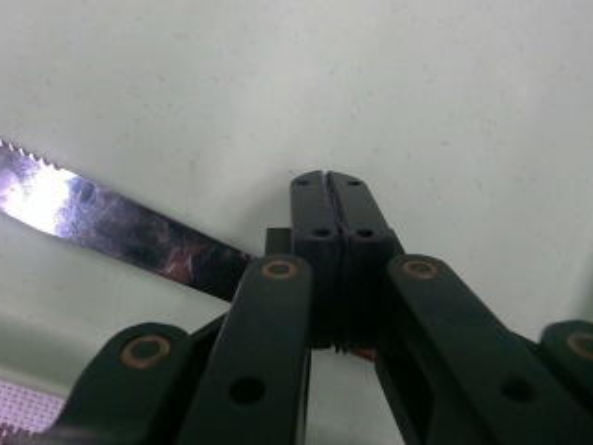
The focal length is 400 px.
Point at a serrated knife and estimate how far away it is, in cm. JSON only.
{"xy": [69, 208], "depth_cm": 9.6}
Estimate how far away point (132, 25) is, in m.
0.099
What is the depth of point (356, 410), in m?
0.110
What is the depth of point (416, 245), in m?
0.114
